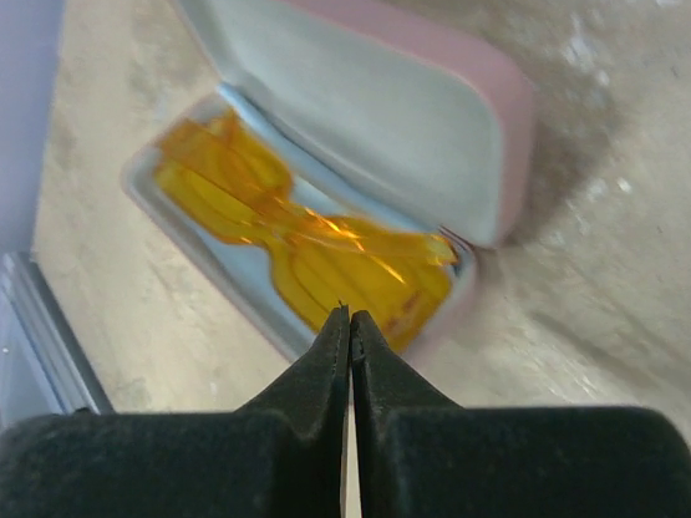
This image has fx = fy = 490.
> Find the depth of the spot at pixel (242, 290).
192 millimetres
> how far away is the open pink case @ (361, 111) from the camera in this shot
177 millimetres
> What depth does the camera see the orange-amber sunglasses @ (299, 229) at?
190 millimetres
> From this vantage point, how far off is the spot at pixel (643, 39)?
130 millimetres
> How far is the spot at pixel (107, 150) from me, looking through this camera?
353 millimetres
